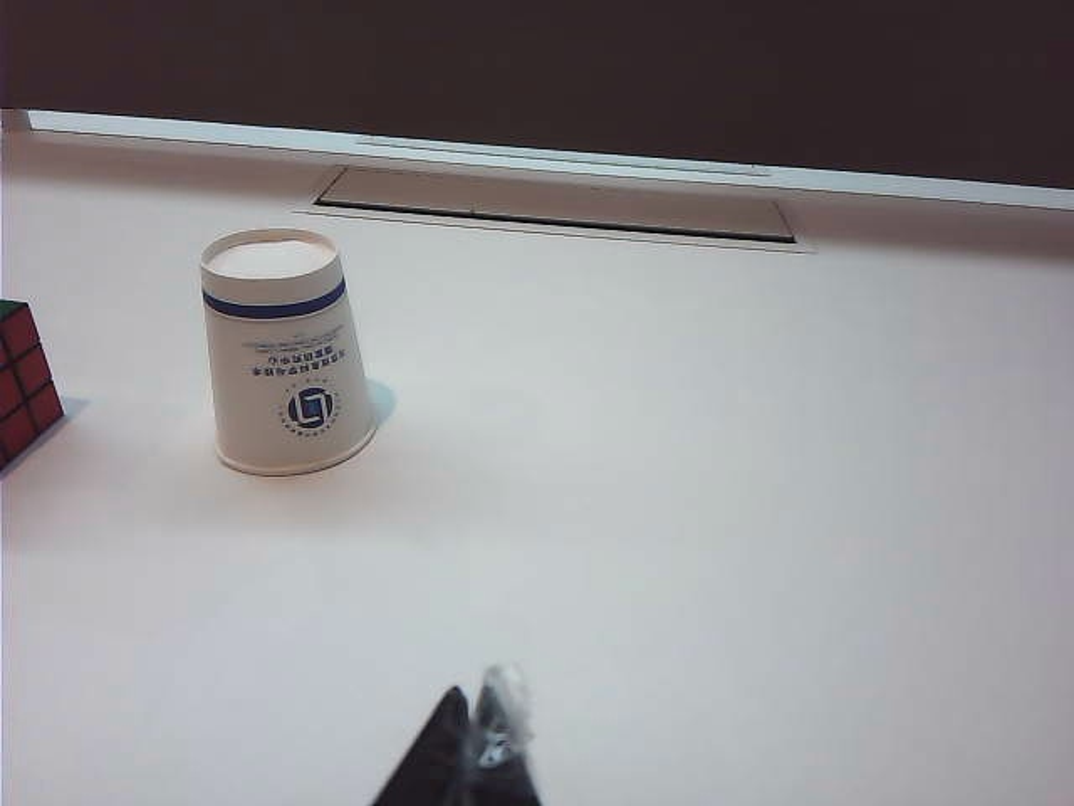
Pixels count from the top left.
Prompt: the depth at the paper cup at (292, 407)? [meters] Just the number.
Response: 0.31

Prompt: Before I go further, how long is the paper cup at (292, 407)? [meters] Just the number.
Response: 0.10

